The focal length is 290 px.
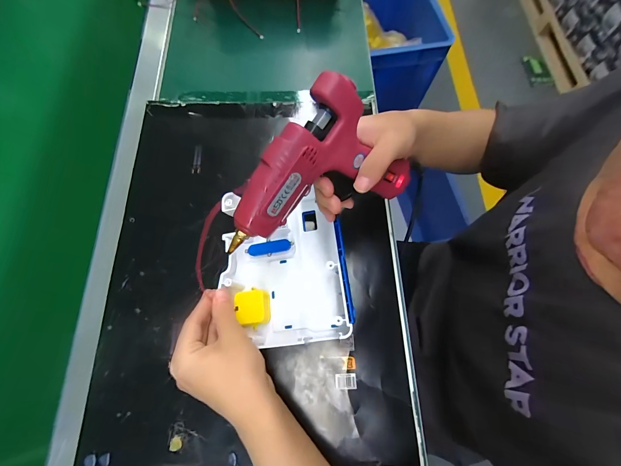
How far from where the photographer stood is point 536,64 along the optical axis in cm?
147.6

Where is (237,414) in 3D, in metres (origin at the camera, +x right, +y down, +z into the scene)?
(-0.059, 0.147, 0.232)

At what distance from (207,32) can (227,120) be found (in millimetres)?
206

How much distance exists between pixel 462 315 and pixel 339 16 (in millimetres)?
547

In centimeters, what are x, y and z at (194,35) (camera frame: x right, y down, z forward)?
(-20.8, -35.2, 51.1)

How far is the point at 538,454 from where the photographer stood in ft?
0.68

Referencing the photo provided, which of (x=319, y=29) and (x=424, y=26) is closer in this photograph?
(x=319, y=29)

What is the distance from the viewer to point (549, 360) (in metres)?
0.21

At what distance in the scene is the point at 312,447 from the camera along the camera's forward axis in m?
0.25

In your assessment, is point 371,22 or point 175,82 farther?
point 371,22

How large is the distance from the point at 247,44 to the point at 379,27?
682mm

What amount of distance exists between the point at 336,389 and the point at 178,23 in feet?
2.10

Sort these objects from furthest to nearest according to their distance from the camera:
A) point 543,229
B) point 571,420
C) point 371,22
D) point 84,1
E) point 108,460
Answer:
point 371,22 > point 84,1 > point 108,460 > point 543,229 > point 571,420

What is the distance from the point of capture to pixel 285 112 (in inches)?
17.77

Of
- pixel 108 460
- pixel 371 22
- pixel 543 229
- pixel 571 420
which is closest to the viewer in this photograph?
pixel 571 420

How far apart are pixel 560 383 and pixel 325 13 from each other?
0.63 metres

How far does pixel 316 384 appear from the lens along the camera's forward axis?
1.056 ft

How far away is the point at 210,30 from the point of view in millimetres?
517

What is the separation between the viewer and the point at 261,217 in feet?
0.76

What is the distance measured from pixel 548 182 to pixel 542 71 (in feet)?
5.57

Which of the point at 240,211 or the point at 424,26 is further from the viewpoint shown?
the point at 424,26

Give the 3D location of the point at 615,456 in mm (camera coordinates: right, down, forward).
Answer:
(177, 129, 166)

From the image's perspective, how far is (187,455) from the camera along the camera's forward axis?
29.7cm
